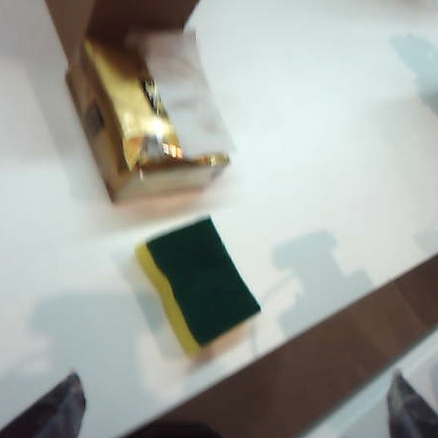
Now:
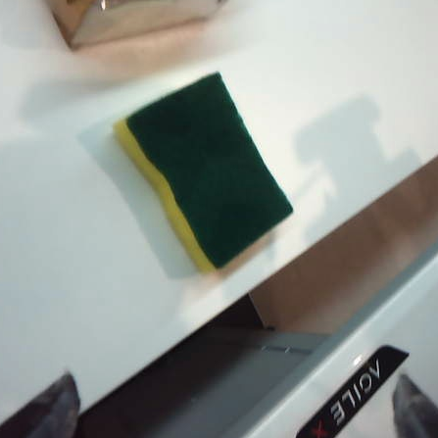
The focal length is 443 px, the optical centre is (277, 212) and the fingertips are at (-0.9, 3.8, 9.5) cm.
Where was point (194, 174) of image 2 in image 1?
[188, 279]
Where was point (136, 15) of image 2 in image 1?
[158, 181]
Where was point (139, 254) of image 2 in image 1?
[142, 338]
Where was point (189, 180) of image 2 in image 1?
[185, 283]
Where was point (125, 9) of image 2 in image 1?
[152, 177]
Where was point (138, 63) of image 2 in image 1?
[156, 212]
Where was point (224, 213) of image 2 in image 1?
[208, 306]
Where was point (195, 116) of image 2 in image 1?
[192, 242]
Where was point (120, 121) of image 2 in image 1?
[140, 244]
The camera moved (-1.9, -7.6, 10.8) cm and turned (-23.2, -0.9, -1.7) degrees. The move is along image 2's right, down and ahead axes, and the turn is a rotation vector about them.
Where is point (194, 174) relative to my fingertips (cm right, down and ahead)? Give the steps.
In image 1: (188, 279)
Lens distortion: small
With the camera's turn undone = (188, 279) rotated by (23.2, 0.9, 1.7) degrees = (194, 94)
Parallax in y = 94 - 174 = -80 px
Pixels from centre = 94 - 212 = -118 px
Depth = (focal length * move down - pixels from centre * move ahead) / parallax = (443 * (-7.6) - (-118) * 10.8) / (-80) = (-3366.8 - (-1274.4)) / (-80) = -2092.4 / (-80) = 26.2 cm
Right of the camera = (x - centre x) * depth / focal length = (194 - 277) * 26.2 / 443 = -4.9 cm
Down from the camera = (y - centre y) * depth / focal length = (174 - 212) * 26.2 / 443 = -2.2 cm
From the fingertips = (right, down, depth) - fingertips = (-4.9, -2.2, 26.2) - (-0.9, 3.8, 9.5) = (-4.0, -6.0, 16.7) cm
Between the fingers? no
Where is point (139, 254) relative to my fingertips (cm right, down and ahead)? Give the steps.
In image 1: (142, 338)
Lens distortion: small
With the camera's turn undone = (142, 338) rotated by (23.2, 0.9, 1.7) degrees = (152, 151)
Parallax in y = 151 - 254 = -103 px
Pixels from centre = 151 - 212 = -61 px
Depth = (focal length * move down - pixels from centre * move ahead) / parallax = (443 * (-7.6) - (-61) * 10.8) / (-103) = (-3366.8 - (-658.8)) / (-103) = -2708 / (-103) = 26.3 cm
Right of the camera = (x - centre x) * depth / focal length = (139 - 277) * 26.3 / 443 = -8.2 cm
Down from the camera = (y - centre y) * depth / focal length = (254 - 212) * 26.3 / 443 = 2.5 cm
From the fingertips = (right, down, depth) - fingertips = (-8.2, 2.5, 26.3) - (-0.9, 3.8, 9.5) = (-7.3, -1.3, 16.8) cm
Between the fingers? no
